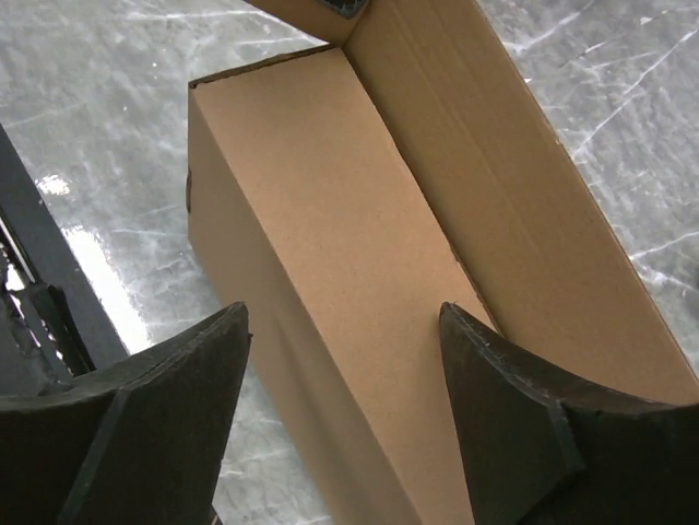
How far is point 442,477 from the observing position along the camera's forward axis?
0.145m

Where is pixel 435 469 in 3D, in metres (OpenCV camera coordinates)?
(0.026, 0.071, 0.145)

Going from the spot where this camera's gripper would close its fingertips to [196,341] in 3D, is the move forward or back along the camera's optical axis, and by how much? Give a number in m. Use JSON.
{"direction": "back", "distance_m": 0.044}

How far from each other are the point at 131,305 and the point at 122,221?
0.207 feet

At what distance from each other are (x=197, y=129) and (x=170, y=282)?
18.8 centimetres

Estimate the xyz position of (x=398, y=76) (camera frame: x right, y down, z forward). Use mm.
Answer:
(14, -65, 150)

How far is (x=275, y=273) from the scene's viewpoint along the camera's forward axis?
6.11 inches

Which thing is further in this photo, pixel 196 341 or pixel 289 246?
pixel 289 246

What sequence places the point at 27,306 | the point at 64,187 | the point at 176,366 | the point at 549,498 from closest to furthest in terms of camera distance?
the point at 549,498 < the point at 176,366 < the point at 27,306 < the point at 64,187

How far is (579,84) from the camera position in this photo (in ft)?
1.435

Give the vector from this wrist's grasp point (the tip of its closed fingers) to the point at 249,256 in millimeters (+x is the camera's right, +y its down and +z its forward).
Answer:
(-39, -20, 27)

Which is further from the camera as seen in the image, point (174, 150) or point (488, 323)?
point (174, 150)

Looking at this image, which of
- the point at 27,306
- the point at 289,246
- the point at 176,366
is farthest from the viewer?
the point at 27,306

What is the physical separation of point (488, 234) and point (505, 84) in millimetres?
51

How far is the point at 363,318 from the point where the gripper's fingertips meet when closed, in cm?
0.8

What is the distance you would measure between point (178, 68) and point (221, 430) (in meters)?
0.326

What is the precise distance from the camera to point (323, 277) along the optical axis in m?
0.147

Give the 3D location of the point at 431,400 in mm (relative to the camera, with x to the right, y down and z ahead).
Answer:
(26, 49, 148)

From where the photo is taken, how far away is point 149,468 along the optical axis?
3.10 inches

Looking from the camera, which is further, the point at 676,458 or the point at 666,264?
the point at 666,264

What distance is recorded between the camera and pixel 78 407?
0.060 m

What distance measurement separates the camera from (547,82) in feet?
1.407

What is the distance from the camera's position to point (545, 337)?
0.514 feet

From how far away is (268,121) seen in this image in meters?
0.150

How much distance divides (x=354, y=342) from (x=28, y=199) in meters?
0.295

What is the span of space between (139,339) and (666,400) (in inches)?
11.99

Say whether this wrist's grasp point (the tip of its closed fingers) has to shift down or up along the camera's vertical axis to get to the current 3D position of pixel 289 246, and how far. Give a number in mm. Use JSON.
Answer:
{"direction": "up", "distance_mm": 23}
